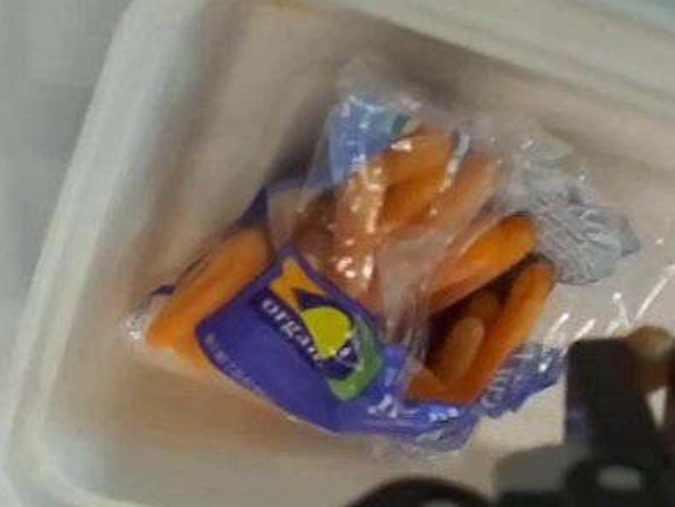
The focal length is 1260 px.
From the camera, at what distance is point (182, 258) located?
30.4cm

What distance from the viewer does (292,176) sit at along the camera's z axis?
11.34 inches

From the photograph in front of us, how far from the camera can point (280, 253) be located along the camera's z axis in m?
0.263

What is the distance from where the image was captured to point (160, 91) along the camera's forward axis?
0.251 meters

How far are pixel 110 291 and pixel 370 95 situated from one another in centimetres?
8.9

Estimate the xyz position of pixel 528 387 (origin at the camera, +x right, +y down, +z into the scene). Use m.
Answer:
(0.047, 0.033, 0.309)

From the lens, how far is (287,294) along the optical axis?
272 mm

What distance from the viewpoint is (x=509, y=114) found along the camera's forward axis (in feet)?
0.935

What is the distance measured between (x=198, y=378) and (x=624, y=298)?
110 mm

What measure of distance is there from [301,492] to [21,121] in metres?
0.117

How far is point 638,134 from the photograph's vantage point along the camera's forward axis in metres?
0.289

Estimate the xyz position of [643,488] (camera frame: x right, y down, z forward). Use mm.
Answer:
(31, 24, 124)

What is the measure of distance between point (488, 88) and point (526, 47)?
44 mm

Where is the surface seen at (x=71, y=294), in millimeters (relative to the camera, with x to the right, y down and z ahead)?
(-55, 9, 267)

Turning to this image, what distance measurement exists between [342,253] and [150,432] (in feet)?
0.289

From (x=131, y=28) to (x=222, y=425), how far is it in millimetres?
128

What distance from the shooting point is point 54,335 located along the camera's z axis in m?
0.279

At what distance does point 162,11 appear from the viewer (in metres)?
0.228
